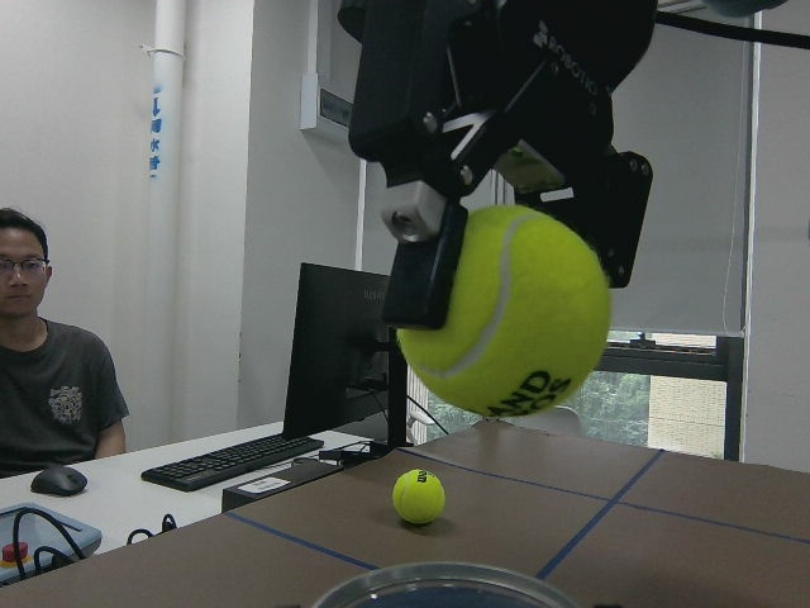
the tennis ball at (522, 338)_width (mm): 54
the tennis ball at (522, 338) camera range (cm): 17.7
